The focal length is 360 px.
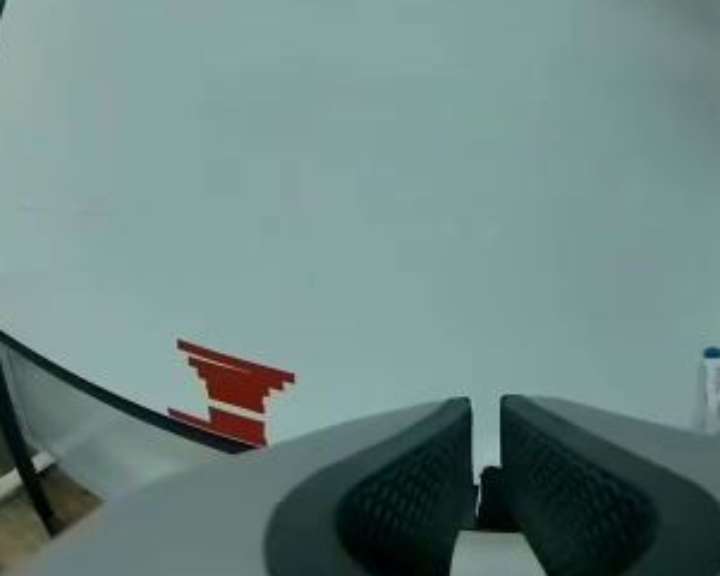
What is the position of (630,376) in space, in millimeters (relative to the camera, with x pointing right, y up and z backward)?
(223, -86, -251)

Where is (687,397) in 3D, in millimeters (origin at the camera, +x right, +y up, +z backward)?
(285, -116, -238)

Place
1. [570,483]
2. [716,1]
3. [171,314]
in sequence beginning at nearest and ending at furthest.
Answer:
[570,483]
[716,1]
[171,314]

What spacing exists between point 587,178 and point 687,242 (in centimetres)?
10.7

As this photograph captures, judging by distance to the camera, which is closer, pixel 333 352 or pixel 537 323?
pixel 537 323

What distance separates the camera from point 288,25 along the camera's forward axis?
26.4 centimetres

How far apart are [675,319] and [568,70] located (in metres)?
0.230

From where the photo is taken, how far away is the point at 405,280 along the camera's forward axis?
0.286m

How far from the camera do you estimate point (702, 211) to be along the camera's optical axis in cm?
20.0

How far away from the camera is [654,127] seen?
198 millimetres

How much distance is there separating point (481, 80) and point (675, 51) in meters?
0.170

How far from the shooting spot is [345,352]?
1.036ft

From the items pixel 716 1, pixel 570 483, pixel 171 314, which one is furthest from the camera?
pixel 171 314

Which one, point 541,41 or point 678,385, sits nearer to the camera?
point 541,41

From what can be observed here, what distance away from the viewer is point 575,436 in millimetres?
71

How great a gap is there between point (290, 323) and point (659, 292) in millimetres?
313

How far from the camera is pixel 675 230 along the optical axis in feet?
0.695

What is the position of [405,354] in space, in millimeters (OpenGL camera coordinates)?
(36, -56, -301)

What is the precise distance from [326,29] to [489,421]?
35.7 cm

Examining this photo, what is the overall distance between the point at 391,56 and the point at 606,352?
0.301 metres

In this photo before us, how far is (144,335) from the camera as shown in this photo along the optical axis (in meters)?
0.380

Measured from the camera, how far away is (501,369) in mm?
281
